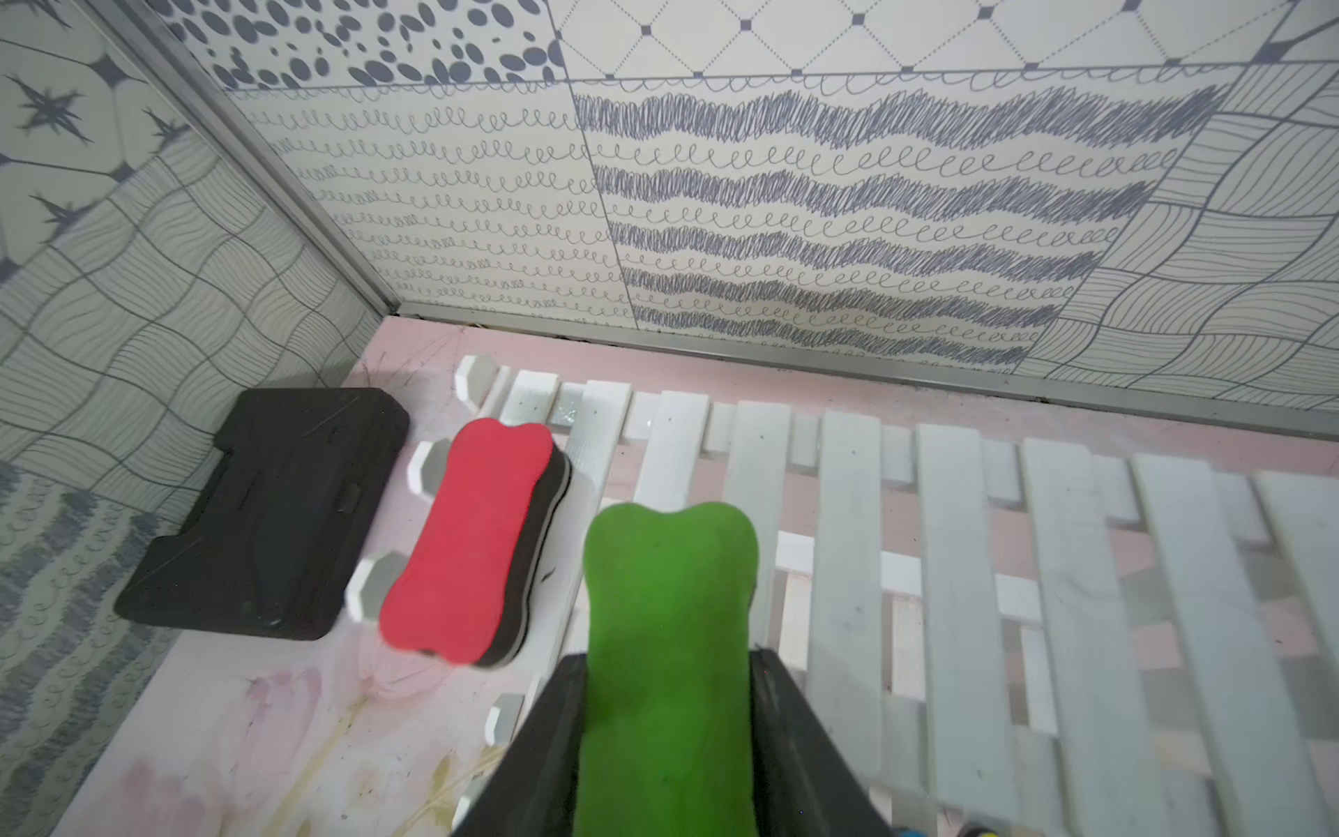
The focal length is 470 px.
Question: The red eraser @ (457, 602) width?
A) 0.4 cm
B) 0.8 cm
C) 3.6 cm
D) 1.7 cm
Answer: C

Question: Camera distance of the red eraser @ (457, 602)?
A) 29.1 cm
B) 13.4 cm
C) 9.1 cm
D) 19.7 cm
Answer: B

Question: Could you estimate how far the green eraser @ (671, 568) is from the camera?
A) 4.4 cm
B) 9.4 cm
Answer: B

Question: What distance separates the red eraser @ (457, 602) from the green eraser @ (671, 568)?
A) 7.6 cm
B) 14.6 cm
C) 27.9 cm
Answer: A

